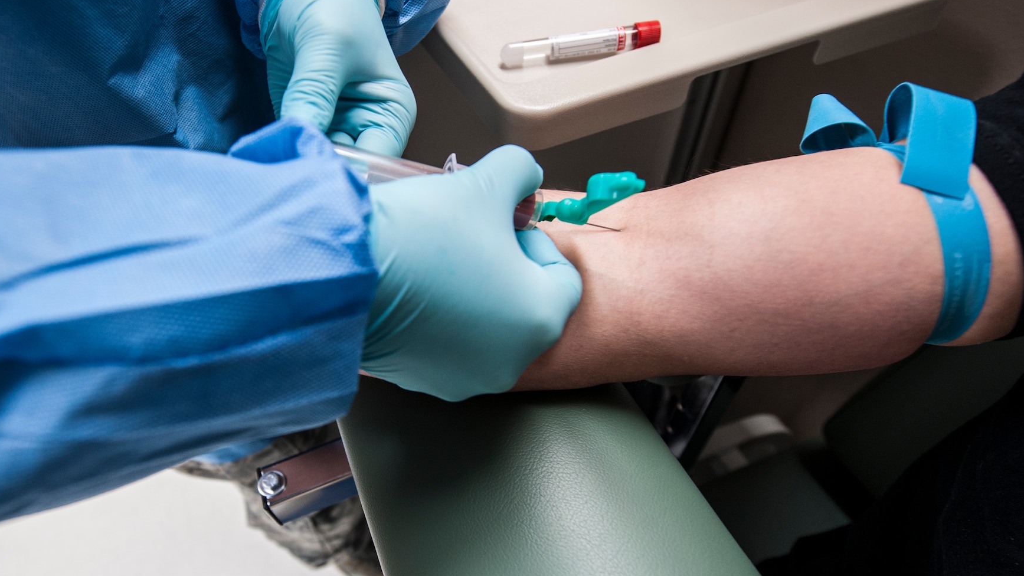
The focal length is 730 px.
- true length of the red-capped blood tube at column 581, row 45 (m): 0.097
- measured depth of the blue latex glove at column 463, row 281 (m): 0.299
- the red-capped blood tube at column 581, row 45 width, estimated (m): 0.014
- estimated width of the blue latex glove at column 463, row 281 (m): 0.107
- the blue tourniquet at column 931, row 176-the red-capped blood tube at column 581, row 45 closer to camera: blue tourniquet
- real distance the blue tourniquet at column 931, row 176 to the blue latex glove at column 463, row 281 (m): 0.197
